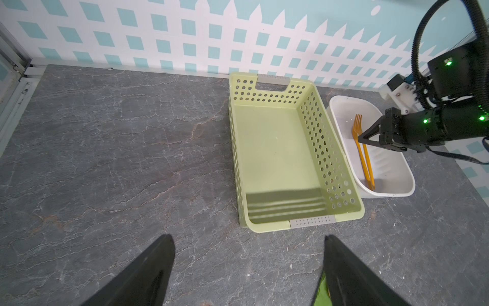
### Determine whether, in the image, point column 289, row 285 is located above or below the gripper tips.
Below

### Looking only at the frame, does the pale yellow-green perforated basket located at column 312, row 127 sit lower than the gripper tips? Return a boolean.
False

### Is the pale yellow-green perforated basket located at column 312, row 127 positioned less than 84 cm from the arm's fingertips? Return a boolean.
True

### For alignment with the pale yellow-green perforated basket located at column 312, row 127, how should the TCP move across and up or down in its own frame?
Right by 16.0 cm, then down by 5.6 cm

